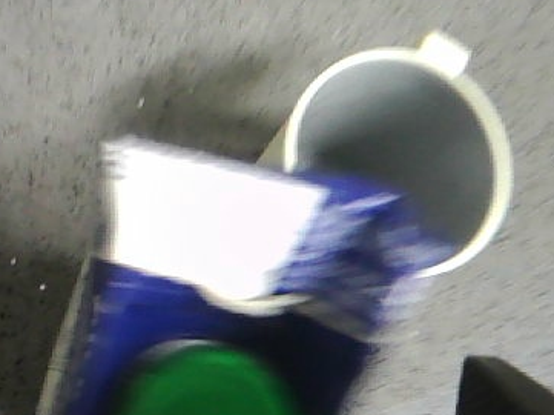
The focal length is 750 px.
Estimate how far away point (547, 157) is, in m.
0.381
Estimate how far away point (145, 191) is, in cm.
13.7
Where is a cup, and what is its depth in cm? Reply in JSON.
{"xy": [382, 111], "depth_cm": 29.6}
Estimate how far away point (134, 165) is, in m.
0.134
